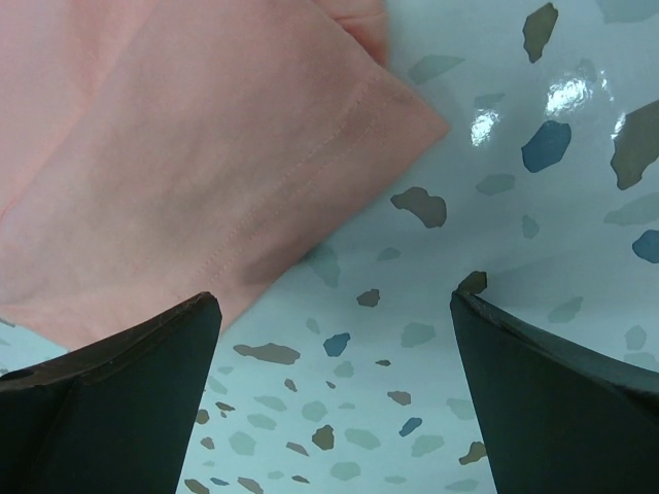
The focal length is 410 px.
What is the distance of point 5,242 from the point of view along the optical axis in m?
0.17

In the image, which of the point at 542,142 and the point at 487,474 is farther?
the point at 487,474

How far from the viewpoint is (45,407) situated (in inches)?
2.43

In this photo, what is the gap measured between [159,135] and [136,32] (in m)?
0.03

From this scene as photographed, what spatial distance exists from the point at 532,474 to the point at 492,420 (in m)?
0.02

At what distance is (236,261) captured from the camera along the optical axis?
16.2 centimetres

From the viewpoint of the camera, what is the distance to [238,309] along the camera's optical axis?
0.17 meters

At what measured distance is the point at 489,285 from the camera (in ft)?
0.48

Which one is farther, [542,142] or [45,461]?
[542,142]

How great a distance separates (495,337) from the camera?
0.360ft

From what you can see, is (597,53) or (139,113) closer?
(597,53)

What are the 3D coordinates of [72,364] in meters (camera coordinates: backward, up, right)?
(-0.081, -0.022, -0.053)

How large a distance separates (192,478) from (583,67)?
0.29 m

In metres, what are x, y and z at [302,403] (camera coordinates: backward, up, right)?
(-0.197, -0.073, -0.017)

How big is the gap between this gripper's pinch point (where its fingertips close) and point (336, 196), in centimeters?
3.9

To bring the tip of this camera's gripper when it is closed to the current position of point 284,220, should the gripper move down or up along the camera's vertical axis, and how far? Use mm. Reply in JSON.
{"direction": "up", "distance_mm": 30}

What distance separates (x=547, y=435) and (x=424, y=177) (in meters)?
0.08

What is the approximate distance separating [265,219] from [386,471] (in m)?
0.15

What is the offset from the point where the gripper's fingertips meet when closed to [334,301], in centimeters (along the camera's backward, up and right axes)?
(-1.3, -0.1, 0.0)

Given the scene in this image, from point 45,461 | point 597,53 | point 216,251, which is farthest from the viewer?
point 216,251

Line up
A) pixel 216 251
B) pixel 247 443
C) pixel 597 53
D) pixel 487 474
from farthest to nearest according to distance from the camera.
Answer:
pixel 247 443 → pixel 487 474 → pixel 216 251 → pixel 597 53

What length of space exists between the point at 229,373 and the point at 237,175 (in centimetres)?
10.2

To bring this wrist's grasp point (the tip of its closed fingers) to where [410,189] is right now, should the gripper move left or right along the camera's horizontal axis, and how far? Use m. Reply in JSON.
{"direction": "right", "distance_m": 0.025}

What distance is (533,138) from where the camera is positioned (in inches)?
4.67

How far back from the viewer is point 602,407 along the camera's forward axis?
6.5 cm

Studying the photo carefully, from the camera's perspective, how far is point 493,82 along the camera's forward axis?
0.373 feet

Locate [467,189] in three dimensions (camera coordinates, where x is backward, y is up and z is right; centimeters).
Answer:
(-13.0, 2.0, 4.2)
